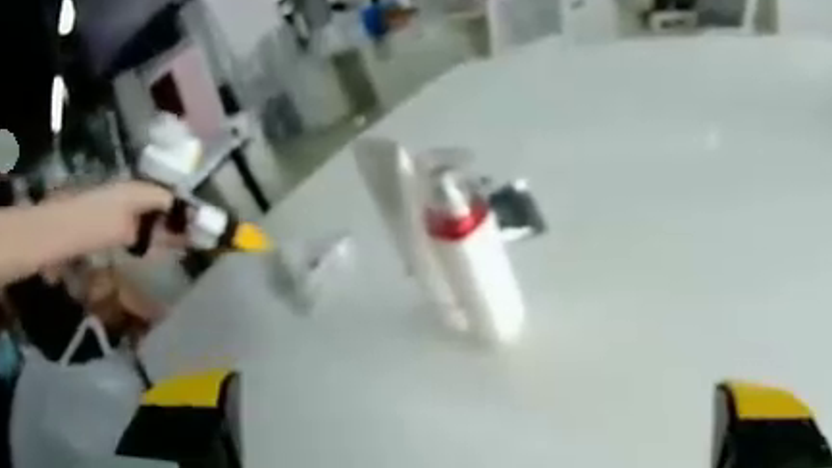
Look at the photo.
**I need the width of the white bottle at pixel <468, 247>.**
4.8 centimetres.

